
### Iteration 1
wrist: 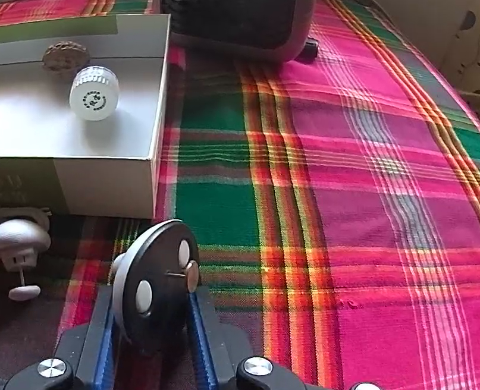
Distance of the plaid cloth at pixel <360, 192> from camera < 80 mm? nope
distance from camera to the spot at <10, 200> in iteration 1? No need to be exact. about 136 mm
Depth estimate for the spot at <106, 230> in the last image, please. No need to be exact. about 147 mm

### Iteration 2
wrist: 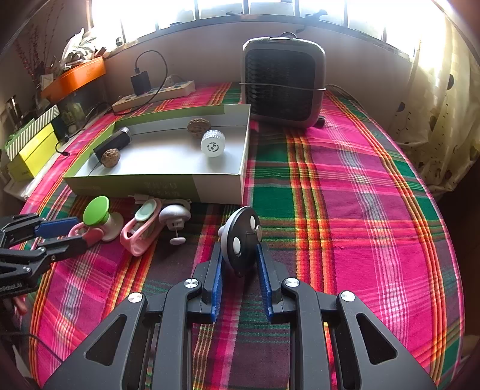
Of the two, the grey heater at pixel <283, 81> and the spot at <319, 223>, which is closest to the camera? the spot at <319, 223>
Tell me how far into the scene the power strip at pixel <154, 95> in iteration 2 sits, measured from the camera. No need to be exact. about 374 mm
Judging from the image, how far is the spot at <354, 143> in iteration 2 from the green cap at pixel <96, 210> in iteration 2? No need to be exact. about 327 mm
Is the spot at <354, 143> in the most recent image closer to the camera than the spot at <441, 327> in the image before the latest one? nope
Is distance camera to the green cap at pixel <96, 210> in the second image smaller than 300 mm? yep
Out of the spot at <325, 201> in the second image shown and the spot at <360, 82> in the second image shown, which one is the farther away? the spot at <360, 82> in the second image shown
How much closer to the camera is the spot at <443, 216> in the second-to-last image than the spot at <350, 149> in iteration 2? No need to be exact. 29 mm
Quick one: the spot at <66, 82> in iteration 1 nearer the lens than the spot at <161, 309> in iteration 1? nope
